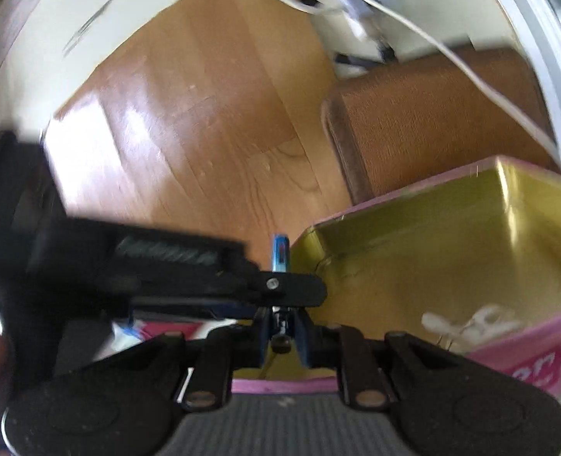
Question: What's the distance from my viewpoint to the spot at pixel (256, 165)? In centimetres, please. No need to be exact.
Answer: Relative to the camera, the spot at pixel (256, 165) sits at a depth of 44 cm.

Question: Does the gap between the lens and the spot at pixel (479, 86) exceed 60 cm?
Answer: No.

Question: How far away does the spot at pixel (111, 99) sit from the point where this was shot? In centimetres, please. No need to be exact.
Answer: The z-distance from the camera to the spot at pixel (111, 99) is 47 cm.

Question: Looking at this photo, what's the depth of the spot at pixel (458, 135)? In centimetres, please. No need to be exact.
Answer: The distance between the lens and the spot at pixel (458, 135) is 32 cm.

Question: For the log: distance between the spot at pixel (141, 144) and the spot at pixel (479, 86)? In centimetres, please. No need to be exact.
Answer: The segment joining the spot at pixel (141, 144) and the spot at pixel (479, 86) has a length of 57 cm.

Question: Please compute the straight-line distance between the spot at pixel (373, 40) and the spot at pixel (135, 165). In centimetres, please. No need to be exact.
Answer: The segment joining the spot at pixel (373, 40) and the spot at pixel (135, 165) has a length of 47 cm.

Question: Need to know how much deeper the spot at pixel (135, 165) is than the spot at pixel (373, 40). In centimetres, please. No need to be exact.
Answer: The depth of the spot at pixel (135, 165) exceeds that of the spot at pixel (373, 40) by 19 cm.

